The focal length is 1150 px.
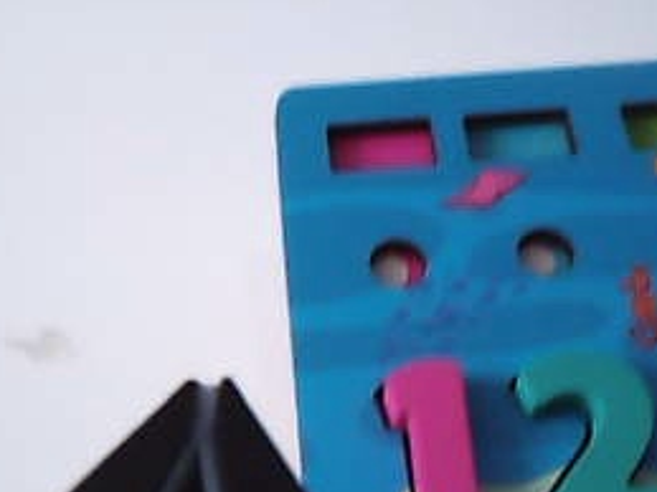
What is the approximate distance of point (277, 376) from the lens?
315 millimetres

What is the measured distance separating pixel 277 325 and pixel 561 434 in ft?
0.368

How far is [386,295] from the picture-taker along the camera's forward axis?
259 mm

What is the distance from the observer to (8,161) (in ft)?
1.297

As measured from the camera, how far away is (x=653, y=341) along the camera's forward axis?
0.824 ft

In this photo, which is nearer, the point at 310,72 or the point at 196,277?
the point at 196,277

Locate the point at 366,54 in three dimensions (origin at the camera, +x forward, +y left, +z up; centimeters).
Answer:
(45.2, -1.5, 7.5)

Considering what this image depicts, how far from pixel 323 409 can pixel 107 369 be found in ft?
0.309

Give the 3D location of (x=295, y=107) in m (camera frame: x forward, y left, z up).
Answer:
(0.286, 0.008, 0.035)

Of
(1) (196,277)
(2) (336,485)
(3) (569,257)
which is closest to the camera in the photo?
(2) (336,485)

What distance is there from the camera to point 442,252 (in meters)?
0.265

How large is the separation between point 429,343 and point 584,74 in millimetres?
85

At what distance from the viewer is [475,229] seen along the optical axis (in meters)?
0.268

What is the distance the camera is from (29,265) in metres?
0.353

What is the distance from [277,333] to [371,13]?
192 mm

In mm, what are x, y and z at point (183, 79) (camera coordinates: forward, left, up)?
(434, 55, 63)

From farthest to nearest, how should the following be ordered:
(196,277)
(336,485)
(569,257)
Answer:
(196,277), (569,257), (336,485)

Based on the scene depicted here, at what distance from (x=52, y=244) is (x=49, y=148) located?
0.178 feet

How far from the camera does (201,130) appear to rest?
40.9 cm

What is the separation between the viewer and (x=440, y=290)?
259 mm

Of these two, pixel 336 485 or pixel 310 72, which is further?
pixel 310 72
